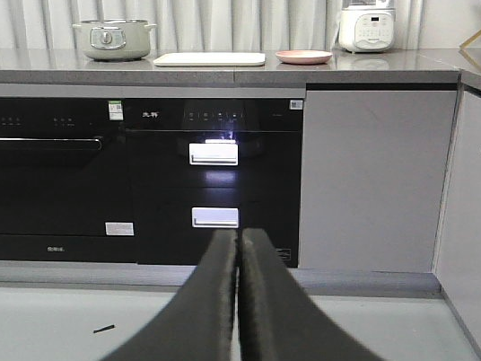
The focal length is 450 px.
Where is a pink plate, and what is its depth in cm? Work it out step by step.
Pixel: (291, 57)
Edge pixels: (278, 57), (330, 57)
Apparent size = 330 - 278 = 52 px
Actual size ≈ 17.2 cm
Distance = focal length * actual size / apparent size = 450 * 17.2 / 52 = 148.8 cm
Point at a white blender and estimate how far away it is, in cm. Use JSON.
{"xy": [369, 14], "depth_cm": 170.4}
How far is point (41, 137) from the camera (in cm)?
150.5
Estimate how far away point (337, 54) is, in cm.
175.1
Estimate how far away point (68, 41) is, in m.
2.041
